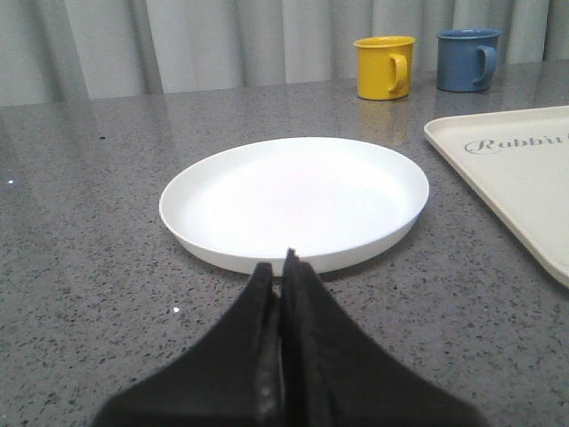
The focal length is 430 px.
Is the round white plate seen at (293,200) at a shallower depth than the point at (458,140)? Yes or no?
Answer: Yes
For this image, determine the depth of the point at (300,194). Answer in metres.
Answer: About 0.335 metres from the camera.
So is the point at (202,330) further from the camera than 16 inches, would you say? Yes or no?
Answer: No
